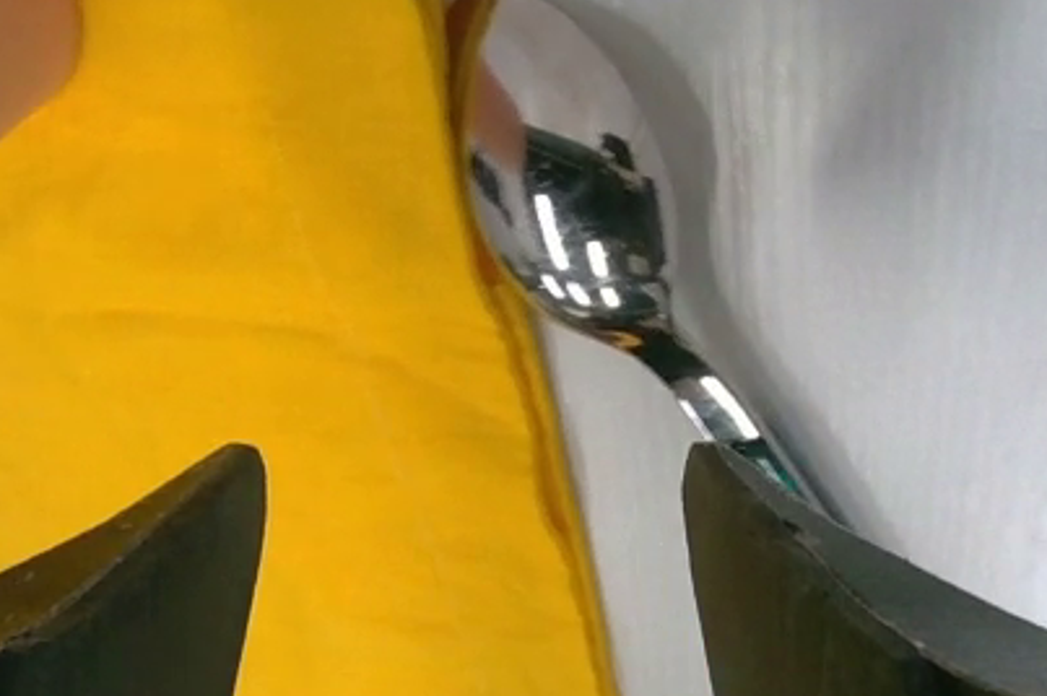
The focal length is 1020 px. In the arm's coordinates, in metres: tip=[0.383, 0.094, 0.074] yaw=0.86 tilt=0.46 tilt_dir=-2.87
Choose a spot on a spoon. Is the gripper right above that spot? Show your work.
Spoon: at (567, 185)
Where the gripper would land: (568, 304)
Gap right in the image ≈ -0.002 m
Gap up in the image ≈ 0.022 m
Image right, in the arm's axes = (cos(yaw), sin(yaw)) = (cos(0.86), sin(0.86)) = (0.652, 0.758)
Image up, in the arm's axes = (-sin(yaw), cos(yaw)) = (-0.758, 0.652)
Move = gap right * image right + gap up * image up = -0.002 * (0.652, 0.758) + 0.022 * (-0.758, 0.652) = (-0.018, 0.013) m
Goal = tip + move = (0.383, 0.094) + (-0.018, 0.013) = (0.365, 0.107) m
Distance to move = sqrt((-0.018)^2 + 0.013^2) = 0.022 m
Lined up (within 0.02 m)? 0.022 >= 0.02, so no
